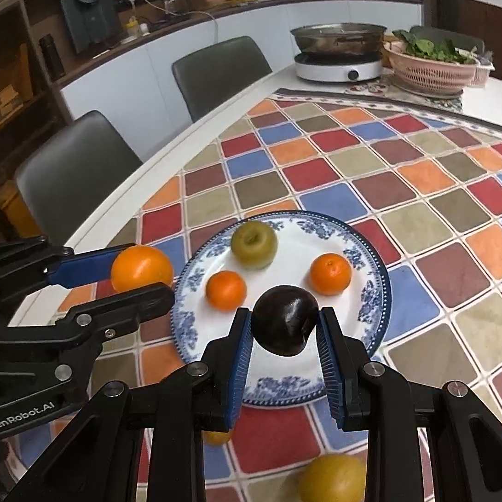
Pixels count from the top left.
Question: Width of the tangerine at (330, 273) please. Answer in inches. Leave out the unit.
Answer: 1.5

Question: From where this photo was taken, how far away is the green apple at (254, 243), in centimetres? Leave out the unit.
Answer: 27.3

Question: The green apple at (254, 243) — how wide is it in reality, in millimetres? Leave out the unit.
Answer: 47

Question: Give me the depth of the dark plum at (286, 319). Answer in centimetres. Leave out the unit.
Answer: 10.9

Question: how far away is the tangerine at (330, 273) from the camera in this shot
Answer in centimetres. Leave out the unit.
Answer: 24.9

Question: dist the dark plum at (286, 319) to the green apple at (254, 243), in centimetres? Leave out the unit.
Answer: 17.0

